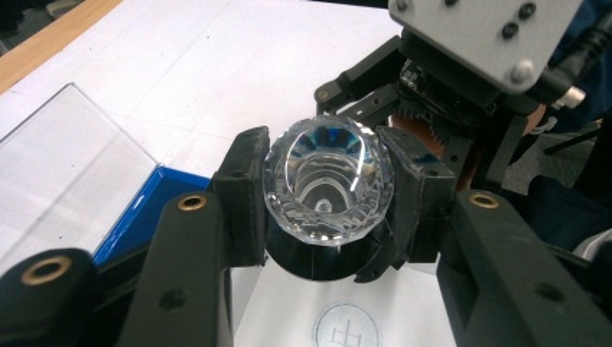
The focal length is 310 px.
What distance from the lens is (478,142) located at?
0.519ft

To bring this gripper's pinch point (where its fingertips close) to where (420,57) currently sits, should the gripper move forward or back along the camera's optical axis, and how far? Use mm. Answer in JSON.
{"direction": "forward", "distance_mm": 36}

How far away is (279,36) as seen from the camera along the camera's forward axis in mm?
398

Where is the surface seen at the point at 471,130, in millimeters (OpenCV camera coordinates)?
(80, -21, 152)

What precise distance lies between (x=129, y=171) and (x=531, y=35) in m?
0.29

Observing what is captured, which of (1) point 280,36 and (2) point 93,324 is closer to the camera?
(2) point 93,324

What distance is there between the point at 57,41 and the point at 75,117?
31.2cm

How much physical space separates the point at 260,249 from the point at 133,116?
11.50 inches

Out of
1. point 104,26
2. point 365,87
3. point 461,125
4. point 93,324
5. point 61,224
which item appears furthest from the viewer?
point 104,26

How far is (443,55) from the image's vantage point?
0.14 metres

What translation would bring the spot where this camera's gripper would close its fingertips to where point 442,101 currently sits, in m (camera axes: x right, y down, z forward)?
(0.063, -0.031, 0.047)

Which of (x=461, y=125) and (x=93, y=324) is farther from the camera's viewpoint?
(x=461, y=125)

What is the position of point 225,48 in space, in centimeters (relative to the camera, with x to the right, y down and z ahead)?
(-9.9, -15.5, 38.5)

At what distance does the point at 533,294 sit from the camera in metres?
0.05

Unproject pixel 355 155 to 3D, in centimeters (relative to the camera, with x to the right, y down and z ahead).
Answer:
(1.5, -0.6, 9.7)

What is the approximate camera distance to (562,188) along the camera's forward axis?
32.0 centimetres

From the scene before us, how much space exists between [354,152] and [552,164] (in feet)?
4.42

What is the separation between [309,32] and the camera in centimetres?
40.2

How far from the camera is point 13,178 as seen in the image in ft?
0.71

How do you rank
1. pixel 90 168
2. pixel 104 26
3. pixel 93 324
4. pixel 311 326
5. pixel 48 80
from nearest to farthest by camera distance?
1. pixel 93 324
2. pixel 311 326
3. pixel 90 168
4. pixel 48 80
5. pixel 104 26

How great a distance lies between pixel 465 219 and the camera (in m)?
0.07

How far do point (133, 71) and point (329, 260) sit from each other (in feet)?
1.18

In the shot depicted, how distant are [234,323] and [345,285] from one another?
7.8 cm

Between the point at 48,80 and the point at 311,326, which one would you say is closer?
the point at 311,326

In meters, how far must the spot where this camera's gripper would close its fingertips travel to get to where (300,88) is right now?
0.25

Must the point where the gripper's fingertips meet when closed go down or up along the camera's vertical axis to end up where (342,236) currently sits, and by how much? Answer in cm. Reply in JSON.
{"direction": "down", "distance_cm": 2.2}

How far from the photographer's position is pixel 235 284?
0.22m
